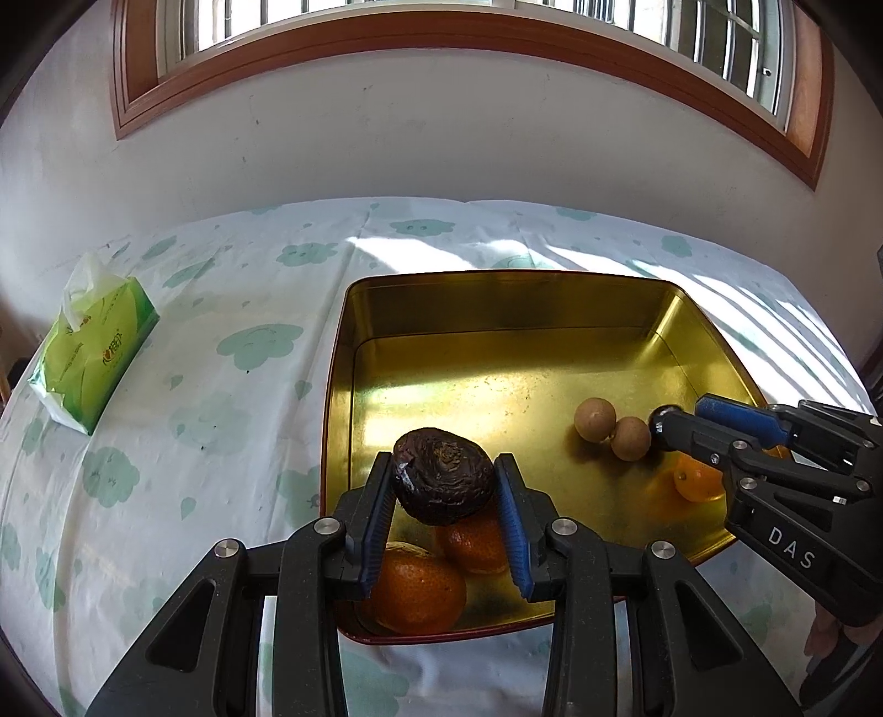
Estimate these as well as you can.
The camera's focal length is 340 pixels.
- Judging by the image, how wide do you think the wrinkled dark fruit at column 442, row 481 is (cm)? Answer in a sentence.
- From the image, the width of the wrinkled dark fruit at column 442, row 481 is estimated at 3.1 centimeters.
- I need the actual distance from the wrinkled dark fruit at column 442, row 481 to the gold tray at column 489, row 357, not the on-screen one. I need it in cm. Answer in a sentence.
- The gold tray at column 489, row 357 lies at a distance from the wrinkled dark fruit at column 442, row 481 of about 12.9 centimeters.
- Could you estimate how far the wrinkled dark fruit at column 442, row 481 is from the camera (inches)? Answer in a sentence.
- In camera coordinates, the wrinkled dark fruit at column 442, row 481 has a depth of 3.8 inches.
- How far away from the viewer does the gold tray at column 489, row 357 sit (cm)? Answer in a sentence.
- The gold tray at column 489, row 357 lies at roughly 21.5 centimeters from the camera.
